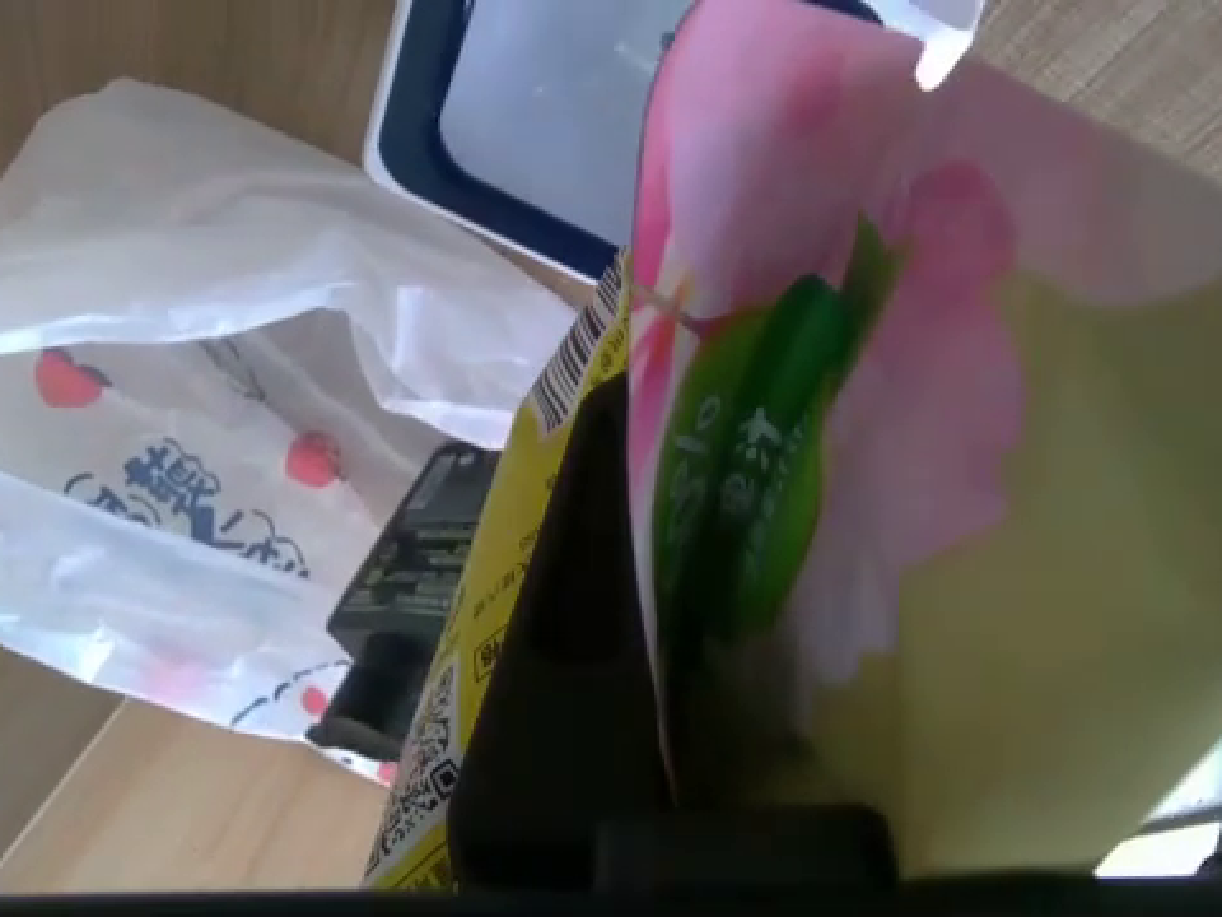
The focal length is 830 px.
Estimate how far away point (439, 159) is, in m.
0.186
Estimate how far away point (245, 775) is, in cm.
66.0
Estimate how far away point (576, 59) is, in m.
0.162
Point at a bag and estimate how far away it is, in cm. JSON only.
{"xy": [131, 411], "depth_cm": 34.2}
